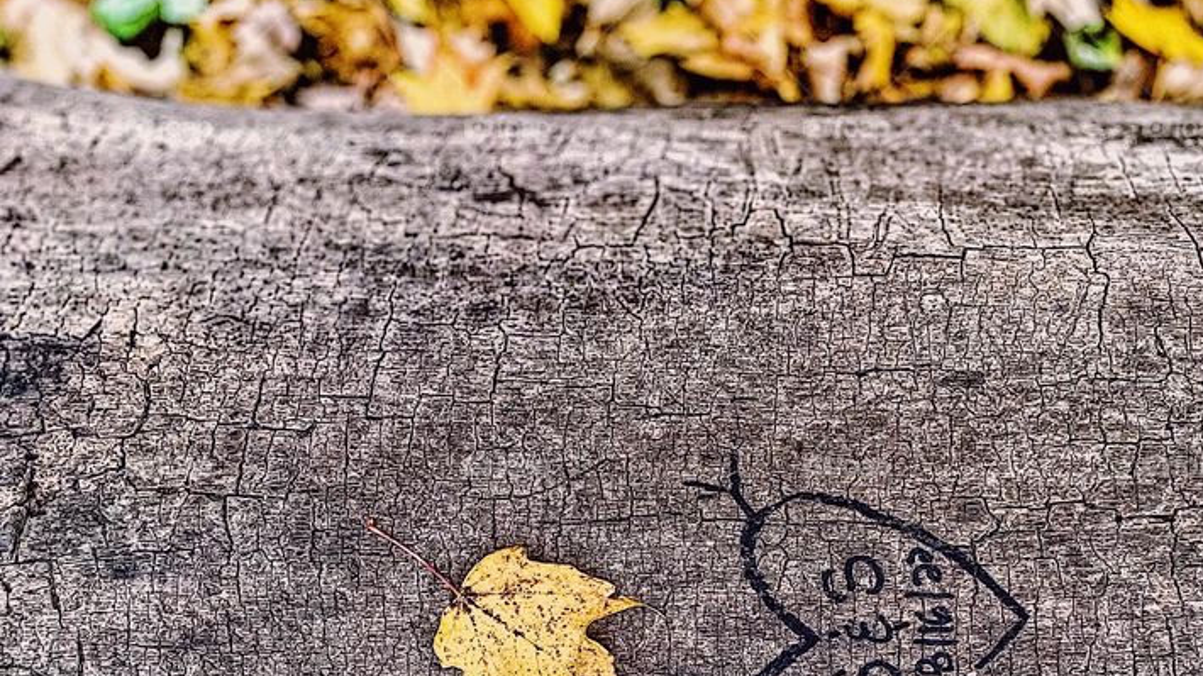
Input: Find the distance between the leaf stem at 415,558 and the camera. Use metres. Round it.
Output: 0.55 metres
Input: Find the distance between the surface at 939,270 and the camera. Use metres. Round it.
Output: 0.57 metres
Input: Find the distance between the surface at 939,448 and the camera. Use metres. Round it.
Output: 0.55 metres
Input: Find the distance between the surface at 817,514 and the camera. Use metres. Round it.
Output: 0.54 metres
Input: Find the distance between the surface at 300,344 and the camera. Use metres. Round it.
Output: 0.56 metres
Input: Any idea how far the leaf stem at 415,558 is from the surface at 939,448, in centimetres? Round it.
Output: 17 centimetres
